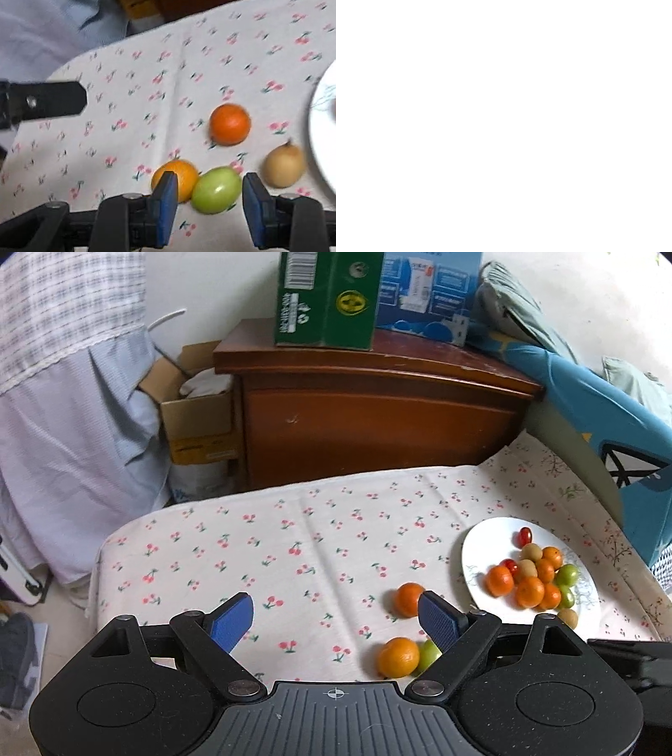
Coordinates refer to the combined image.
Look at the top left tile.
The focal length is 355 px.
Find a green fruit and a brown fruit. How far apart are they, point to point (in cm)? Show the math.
Green fruit: pixel (216, 189), depth ≈ 22.8 cm
Brown fruit: pixel (284, 165), depth ≈ 22.2 cm
Gap across the image ≈ 4.6 cm
Depth gap = 22.8 − 22.2 = 0.6 cm
Straight-line distance = √(gap across the image² + depth gap²) = √(4.6² + 0.6²) = 4.6 cm
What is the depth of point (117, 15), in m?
0.707
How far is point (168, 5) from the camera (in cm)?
50.3
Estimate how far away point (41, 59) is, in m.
0.667
